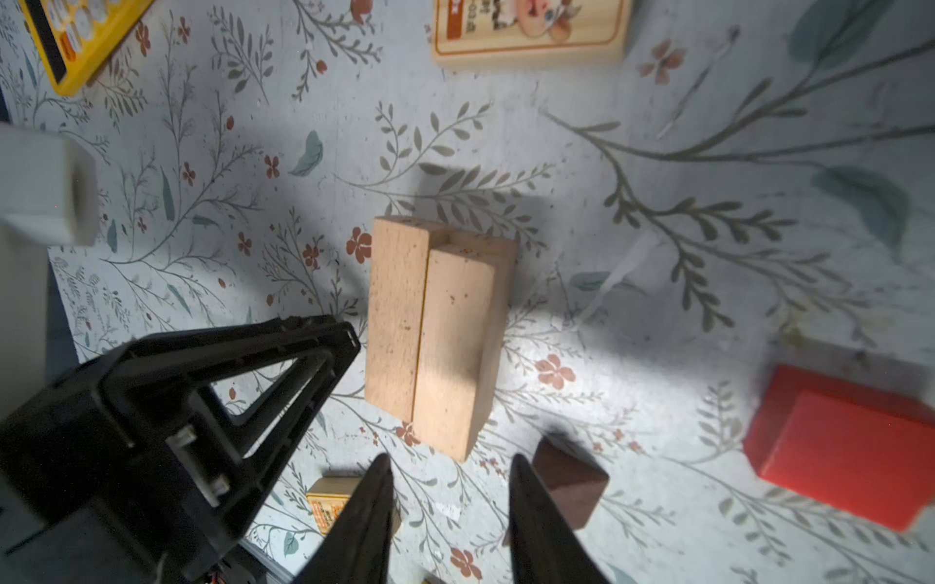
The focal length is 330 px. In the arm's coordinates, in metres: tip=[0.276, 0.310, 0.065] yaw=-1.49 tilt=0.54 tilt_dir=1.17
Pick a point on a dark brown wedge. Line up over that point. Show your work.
Dark brown wedge: pixel (571, 481)
Spot straight below the gripper: (495, 400)
Offset right in the picture ≈ 0.030 m
Offset up in the picture ≈ -0.026 m
Picture right, in the arm's axes = (cos(yaw), sin(yaw)) = (cos(-1.49), sin(-1.49)) = (0.081, -0.997)
Picture up, in the arm's axes = (-sin(yaw), cos(yaw)) = (0.997, 0.081)
Move = offset right × picture right + offset up × picture up = 0.030 × (0.081, -0.997) + (-0.026) × (0.997, 0.081) = (-0.023, -0.032) m
Target = tip + move = (0.276, 0.310) + (-0.023, -0.032) = (0.253, 0.278) m
Length of the move = √((-0.023)² + (-0.032)²) = 0.039 m
Lined up before the move (within 0.02 m)? 0.039 ≥ 0.02, so no
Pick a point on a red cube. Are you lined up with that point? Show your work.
Red cube: pixel (840, 444)
Spot straight below the gripper: (495, 400)
Offset right in the picture ≈ 0.092 m
Offset up in the picture ≈ 0.014 m, ignoring height (the point only appears below the landing spot because of the viewpoint)
Picture right, in the arm's axes = (cos(yaw), sin(yaw)) = (cos(-1.49), sin(-1.49)) = (0.081, -0.997)
Picture up, in the arm's axes = (-sin(yaw), cos(yaw)) = (0.997, 0.081)
Move = offset right × picture right + offset up × picture up = 0.092 × (0.081, -0.997) + 0.014 × (0.997, 0.081) = (0.021, -0.091) m
Target = tip + move = (0.276, 0.310) + (0.021, -0.091) = (0.297, 0.219) m
Length of the move = √(0.021² + (-0.091)²) = 0.093 m
Lined up (within 0.02 m)? 0.093 ≥ 0.02, so no
